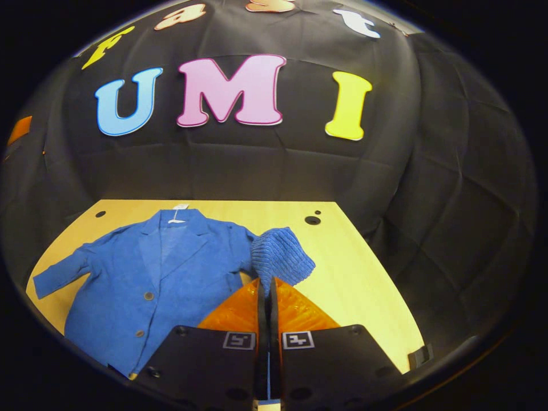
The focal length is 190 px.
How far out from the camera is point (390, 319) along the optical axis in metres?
0.222

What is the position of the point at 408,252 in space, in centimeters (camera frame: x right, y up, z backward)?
(59.2, -22.4, -60.8)

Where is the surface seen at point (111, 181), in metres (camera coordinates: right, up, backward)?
(-0.725, 0.134, -0.560)

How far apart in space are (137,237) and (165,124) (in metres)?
0.437

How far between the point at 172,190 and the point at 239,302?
2.234 feet

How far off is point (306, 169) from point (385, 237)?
549 millimetres

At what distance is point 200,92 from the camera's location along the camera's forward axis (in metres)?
0.437

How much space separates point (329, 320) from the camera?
0.076 meters

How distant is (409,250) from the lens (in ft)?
1.988

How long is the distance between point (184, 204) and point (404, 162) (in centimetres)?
92.8

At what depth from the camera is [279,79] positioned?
43.5cm

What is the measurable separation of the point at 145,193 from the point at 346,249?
0.783 m

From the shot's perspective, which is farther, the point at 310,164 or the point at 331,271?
the point at 310,164

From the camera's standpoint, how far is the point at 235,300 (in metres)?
0.100

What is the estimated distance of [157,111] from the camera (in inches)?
17.68

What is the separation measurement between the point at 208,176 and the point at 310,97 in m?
0.472

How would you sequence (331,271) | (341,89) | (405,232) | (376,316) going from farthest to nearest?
(405,232) → (341,89) → (331,271) → (376,316)

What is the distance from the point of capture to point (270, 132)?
0.547m

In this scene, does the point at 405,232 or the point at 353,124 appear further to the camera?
the point at 405,232

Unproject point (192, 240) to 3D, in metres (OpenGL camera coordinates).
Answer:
(-0.214, -0.104, -0.434)

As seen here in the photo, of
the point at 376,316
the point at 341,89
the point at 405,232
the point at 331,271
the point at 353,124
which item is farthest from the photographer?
the point at 405,232

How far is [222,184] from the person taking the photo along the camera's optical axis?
65.0 centimetres

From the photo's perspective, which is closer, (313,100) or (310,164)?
(313,100)
